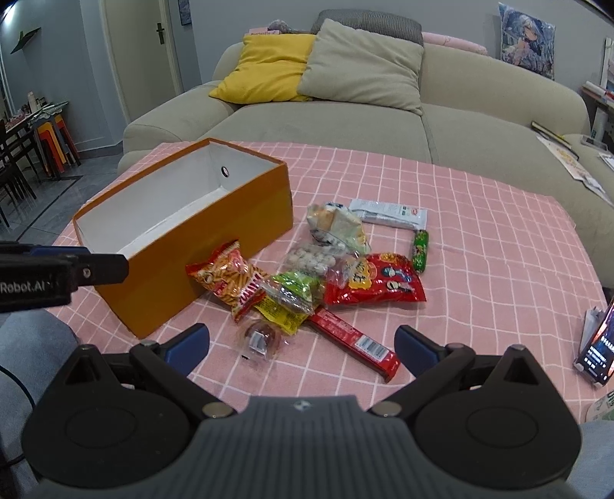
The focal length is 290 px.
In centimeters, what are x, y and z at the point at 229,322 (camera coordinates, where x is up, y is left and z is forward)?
(-7.6, 9.3, 34.1)

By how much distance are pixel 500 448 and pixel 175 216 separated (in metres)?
0.55

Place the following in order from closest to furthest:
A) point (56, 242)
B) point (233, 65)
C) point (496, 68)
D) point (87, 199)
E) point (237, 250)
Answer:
point (237, 250)
point (56, 242)
point (496, 68)
point (233, 65)
point (87, 199)

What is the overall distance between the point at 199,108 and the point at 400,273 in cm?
95.2

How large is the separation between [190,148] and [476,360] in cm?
51.8

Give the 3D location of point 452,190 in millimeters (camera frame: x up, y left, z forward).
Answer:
(140, -295, 510)

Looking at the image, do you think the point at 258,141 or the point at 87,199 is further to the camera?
the point at 87,199

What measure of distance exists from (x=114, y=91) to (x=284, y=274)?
2465mm

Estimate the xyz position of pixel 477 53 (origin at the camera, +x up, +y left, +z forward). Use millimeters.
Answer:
(943, -789, 875)

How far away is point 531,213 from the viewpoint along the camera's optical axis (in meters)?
0.46

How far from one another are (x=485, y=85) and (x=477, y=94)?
68mm

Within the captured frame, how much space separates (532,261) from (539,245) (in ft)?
0.20

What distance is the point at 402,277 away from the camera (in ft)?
1.12

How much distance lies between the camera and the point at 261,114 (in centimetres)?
86.2

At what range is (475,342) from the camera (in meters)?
0.29

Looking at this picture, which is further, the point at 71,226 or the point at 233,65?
the point at 233,65

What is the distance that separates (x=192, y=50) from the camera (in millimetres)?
2087

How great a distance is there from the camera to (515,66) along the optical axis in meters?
0.82

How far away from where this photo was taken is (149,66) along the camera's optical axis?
6.392 ft

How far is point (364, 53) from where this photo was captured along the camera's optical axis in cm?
84.4

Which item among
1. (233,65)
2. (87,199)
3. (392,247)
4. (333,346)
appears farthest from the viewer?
(87,199)

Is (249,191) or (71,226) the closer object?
(249,191)

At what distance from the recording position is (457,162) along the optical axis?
0.61 meters
